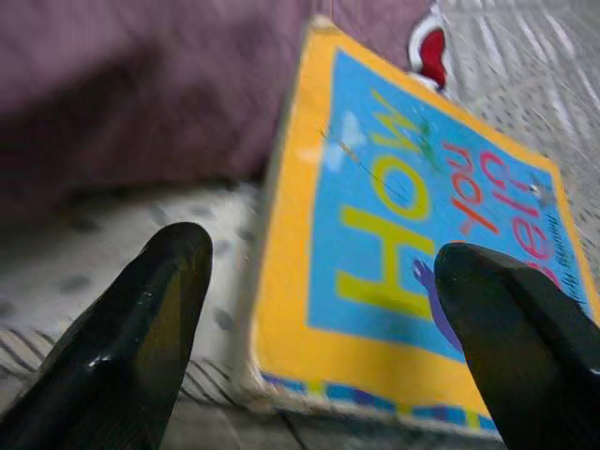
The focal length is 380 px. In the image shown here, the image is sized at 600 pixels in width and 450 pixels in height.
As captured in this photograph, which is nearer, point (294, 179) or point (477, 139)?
point (294, 179)

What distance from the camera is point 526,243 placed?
16.9cm

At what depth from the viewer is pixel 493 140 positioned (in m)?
0.197

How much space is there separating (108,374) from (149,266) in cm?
2.2

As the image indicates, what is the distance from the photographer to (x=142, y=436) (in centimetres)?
6.6

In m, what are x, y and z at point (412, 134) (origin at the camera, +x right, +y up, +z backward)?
(0.046, 0.038, -0.160)

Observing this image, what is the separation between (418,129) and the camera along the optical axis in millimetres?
165

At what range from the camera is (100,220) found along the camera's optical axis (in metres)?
0.117

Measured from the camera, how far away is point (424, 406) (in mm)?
102

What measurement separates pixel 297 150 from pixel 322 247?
0.033 m

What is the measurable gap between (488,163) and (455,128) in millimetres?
24

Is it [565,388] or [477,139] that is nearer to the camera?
[565,388]

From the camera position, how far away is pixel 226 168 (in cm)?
13.9

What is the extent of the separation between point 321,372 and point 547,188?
17.4 centimetres

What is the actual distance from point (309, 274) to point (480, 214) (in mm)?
93

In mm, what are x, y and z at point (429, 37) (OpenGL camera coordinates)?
(74, 110, -223)

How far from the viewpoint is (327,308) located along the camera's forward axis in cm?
10.4

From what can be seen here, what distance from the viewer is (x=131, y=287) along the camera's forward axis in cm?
6.7

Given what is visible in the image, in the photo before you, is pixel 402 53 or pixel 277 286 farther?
pixel 402 53

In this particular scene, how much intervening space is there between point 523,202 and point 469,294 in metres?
0.122

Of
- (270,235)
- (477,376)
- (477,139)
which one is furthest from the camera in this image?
(477,139)

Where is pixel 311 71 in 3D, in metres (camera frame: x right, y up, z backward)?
(0.003, 0.057, -0.141)

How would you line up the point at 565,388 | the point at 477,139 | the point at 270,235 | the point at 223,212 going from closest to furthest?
1. the point at 565,388
2. the point at 270,235
3. the point at 223,212
4. the point at 477,139
